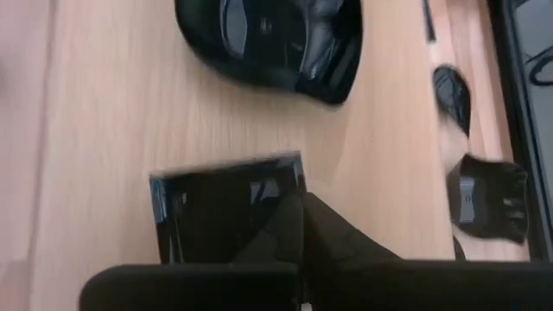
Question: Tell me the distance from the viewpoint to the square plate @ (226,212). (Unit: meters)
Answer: 0.116 meters

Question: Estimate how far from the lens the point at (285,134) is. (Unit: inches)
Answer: 5.4 inches

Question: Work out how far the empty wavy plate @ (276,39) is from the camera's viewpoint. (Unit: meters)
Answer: 0.119 meters

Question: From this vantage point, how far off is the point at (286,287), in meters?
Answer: 0.035 meters

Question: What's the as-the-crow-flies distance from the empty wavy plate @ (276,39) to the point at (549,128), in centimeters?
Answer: 40.9 centimeters

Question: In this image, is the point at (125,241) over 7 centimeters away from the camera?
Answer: yes

